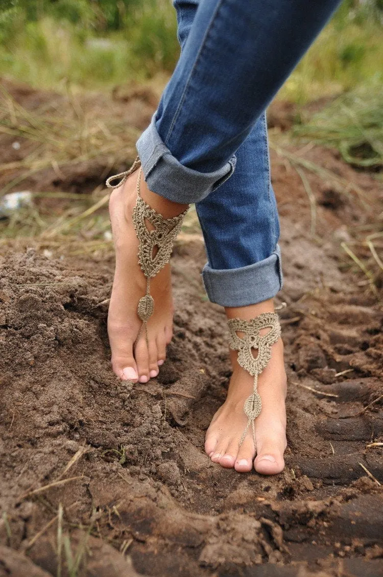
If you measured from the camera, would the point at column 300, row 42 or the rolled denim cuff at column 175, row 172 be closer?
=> The point at column 300, row 42.
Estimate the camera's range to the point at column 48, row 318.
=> 89.9 centimeters.
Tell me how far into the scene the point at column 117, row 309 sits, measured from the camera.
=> 94.5 centimeters.
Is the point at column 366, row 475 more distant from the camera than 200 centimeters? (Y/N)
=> N.
